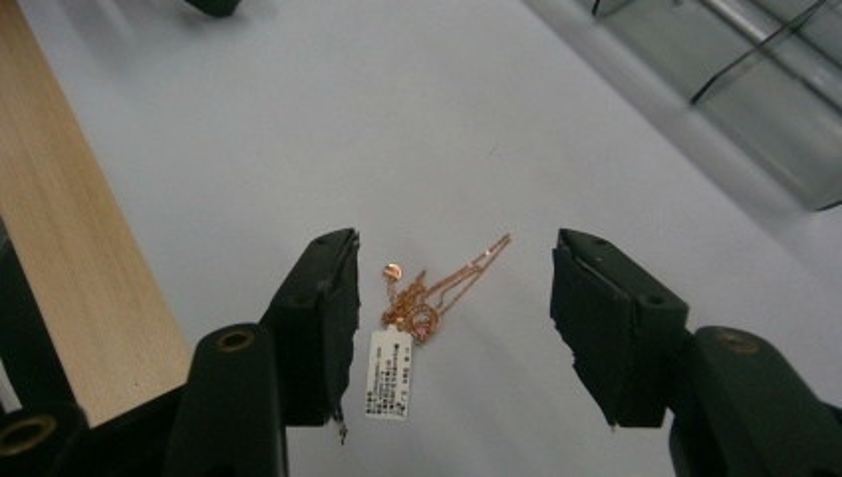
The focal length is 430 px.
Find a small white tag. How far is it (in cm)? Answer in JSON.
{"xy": [386, 370], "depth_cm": 15.8}
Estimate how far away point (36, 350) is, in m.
0.191
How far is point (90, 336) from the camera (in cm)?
18.0
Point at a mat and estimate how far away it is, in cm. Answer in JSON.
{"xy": [398, 120], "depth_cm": 19.1}
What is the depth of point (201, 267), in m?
0.172
